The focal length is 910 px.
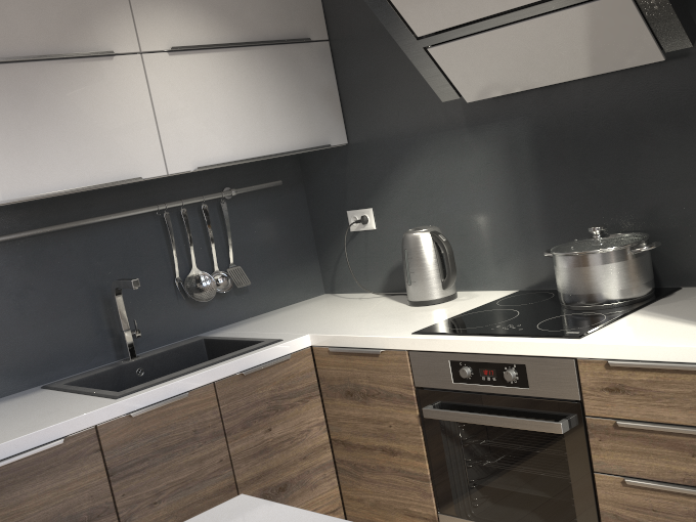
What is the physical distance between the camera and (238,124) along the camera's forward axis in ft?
10.6

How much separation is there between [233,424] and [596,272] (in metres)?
1.20

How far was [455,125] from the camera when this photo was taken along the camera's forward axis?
3.17m

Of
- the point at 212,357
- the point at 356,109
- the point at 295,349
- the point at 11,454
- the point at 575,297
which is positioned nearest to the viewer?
the point at 11,454

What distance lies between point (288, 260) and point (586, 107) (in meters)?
1.46

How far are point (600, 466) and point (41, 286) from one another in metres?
1.89

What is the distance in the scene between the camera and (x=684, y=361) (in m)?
2.05

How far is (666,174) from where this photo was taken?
8.65 feet

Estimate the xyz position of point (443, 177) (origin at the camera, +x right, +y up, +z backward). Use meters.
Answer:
(0.34, 0.30, -3.27)

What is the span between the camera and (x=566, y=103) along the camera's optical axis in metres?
2.83

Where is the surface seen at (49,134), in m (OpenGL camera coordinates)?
(-0.89, 0.38, -2.78)

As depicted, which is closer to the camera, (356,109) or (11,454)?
(11,454)

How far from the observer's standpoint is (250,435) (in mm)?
2871

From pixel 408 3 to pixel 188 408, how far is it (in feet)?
4.56

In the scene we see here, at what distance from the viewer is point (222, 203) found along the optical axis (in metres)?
3.51

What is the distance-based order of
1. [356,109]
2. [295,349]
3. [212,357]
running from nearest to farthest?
[295,349] < [212,357] < [356,109]

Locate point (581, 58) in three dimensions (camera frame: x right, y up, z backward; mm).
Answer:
(676, 583, -2636)

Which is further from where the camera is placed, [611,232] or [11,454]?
[611,232]

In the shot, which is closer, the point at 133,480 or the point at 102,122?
the point at 133,480

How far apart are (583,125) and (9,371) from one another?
1995 millimetres

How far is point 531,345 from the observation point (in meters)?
2.37

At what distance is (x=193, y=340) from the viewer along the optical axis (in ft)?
10.9

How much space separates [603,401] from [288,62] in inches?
71.0
